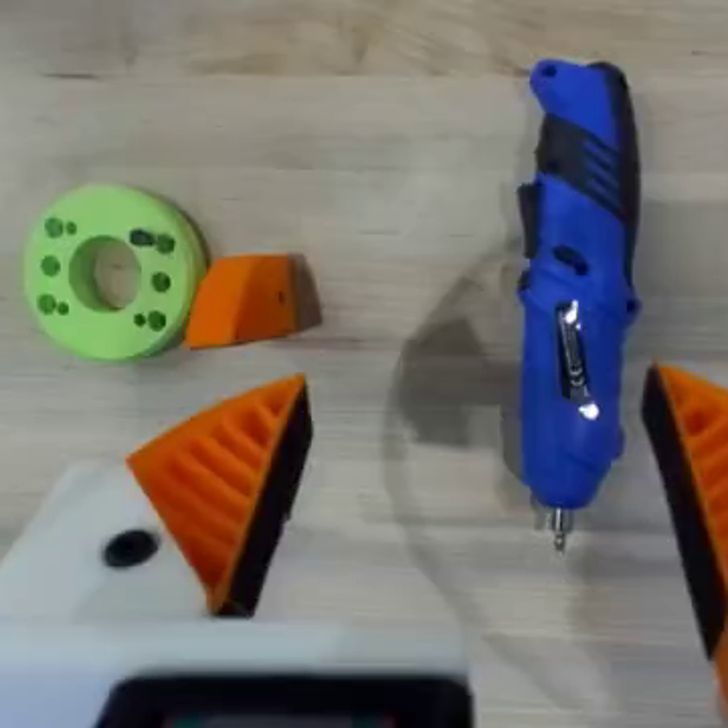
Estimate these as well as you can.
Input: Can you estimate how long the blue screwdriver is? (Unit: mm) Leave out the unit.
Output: 197
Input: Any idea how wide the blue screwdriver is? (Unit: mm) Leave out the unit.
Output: 53
